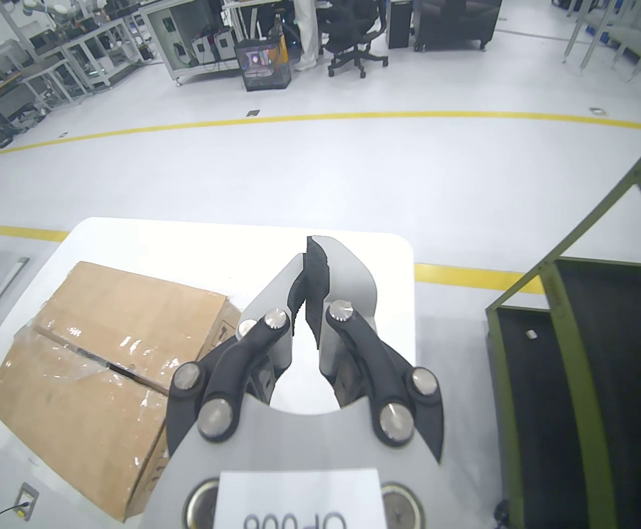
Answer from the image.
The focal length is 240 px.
sensor-to-surface at x=193, y=309 distance: 1.0 feet
the surface at x=283, y=171 observed depth: 5.5 feet
the surface at x=292, y=95 distance from viewpoint: 7.5 feet
